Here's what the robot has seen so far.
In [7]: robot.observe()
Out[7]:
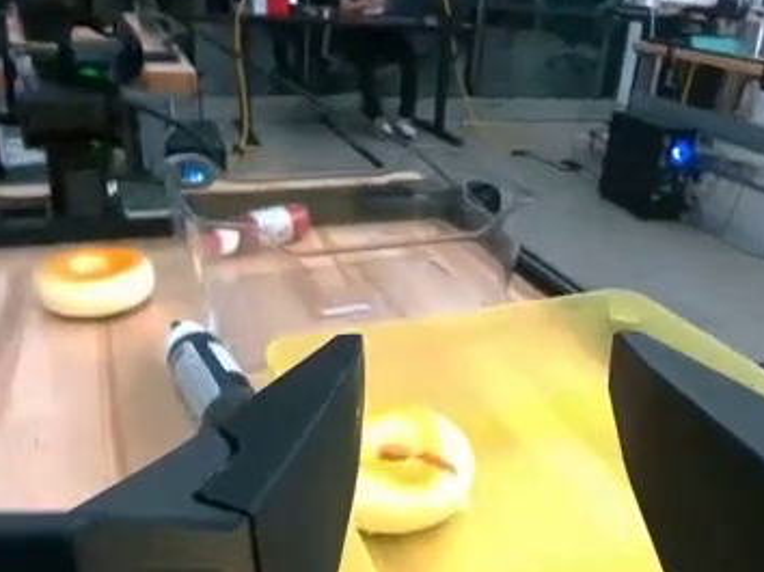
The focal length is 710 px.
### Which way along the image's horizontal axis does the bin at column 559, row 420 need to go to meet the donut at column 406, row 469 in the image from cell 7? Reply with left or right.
left

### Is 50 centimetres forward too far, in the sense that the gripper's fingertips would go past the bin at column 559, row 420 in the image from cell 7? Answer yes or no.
yes

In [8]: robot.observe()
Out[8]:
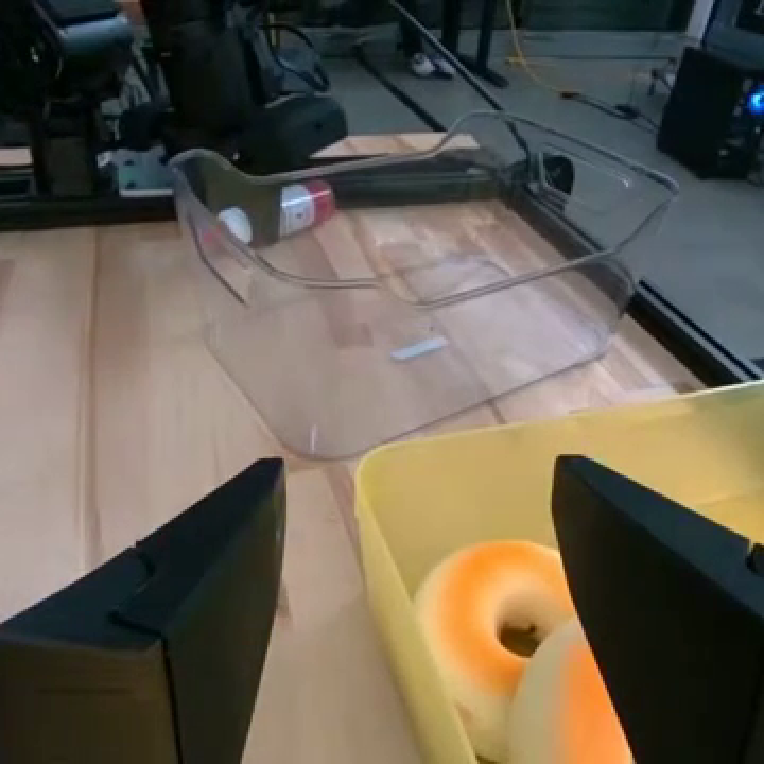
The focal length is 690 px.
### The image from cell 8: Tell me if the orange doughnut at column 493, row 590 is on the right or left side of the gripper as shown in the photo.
right

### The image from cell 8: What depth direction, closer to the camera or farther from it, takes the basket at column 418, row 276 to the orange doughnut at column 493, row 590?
closer

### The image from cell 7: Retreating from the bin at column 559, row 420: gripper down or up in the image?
up

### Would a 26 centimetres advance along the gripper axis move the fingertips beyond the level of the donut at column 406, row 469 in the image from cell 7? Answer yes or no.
yes

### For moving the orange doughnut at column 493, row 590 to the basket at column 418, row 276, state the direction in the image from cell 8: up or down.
up

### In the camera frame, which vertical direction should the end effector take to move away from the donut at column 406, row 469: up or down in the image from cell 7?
up

